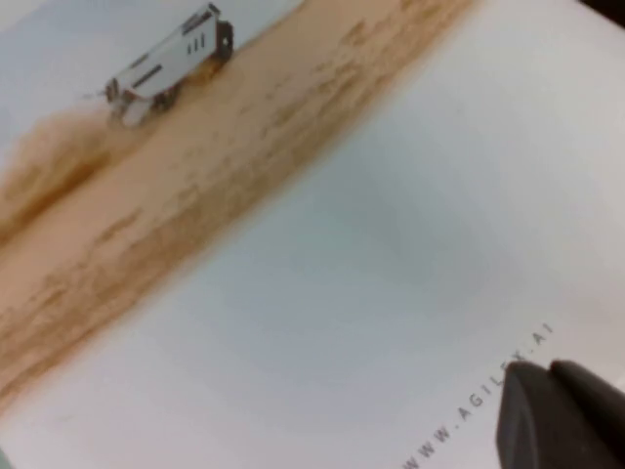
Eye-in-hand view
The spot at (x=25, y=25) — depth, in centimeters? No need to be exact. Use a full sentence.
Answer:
The depth of the spot at (x=25, y=25) is 24 cm.
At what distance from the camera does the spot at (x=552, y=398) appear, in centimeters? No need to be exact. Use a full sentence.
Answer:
In this image, the depth of the spot at (x=552, y=398) is roughly 10 cm.
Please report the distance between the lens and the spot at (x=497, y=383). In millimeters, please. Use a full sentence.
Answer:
The distance between the lens and the spot at (x=497, y=383) is 171 mm.
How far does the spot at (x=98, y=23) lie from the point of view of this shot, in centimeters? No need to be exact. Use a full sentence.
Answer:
Relative to the camera, the spot at (x=98, y=23) sits at a depth of 24 cm.
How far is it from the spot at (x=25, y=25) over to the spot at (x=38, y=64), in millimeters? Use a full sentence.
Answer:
The direct distance between the spot at (x=25, y=25) and the spot at (x=38, y=64) works out to 24 mm.
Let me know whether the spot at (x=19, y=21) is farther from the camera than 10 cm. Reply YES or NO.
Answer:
YES
